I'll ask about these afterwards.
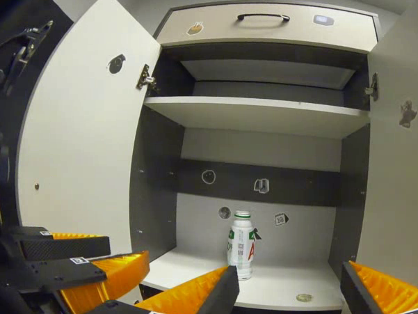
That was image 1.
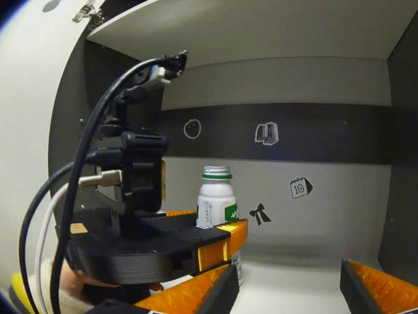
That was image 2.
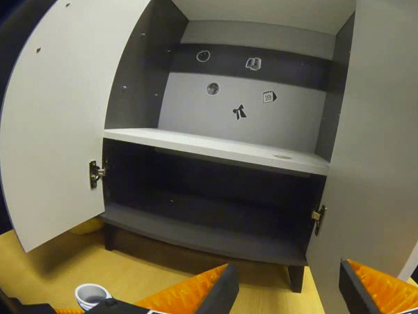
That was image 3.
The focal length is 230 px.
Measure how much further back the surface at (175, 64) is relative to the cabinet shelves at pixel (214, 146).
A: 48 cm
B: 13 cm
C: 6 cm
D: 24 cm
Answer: D
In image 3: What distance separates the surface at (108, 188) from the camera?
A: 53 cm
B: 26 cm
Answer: A
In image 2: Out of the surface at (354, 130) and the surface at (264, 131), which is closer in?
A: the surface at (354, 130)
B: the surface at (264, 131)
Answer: A
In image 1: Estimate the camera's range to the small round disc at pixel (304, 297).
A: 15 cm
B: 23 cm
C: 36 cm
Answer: C
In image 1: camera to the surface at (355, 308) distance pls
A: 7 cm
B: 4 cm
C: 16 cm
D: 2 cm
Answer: A
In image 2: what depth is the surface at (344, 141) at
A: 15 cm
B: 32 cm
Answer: B
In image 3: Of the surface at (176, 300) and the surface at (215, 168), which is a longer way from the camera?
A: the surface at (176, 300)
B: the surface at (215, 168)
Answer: B
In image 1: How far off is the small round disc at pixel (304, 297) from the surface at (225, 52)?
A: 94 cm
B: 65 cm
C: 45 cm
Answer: B
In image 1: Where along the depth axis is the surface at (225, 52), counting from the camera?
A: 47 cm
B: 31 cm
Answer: A
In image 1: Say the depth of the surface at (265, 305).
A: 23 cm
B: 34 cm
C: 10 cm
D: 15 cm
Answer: B
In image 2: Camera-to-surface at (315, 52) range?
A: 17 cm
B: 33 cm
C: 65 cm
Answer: B
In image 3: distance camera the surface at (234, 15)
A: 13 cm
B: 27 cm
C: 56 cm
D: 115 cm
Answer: C
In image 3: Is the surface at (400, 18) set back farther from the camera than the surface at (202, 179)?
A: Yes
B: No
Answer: B
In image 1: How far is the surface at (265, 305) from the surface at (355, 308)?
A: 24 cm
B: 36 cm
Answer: B
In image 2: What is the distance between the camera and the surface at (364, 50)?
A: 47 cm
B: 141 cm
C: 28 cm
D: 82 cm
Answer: C
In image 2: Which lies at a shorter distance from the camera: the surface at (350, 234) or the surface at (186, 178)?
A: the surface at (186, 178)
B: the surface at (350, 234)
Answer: B
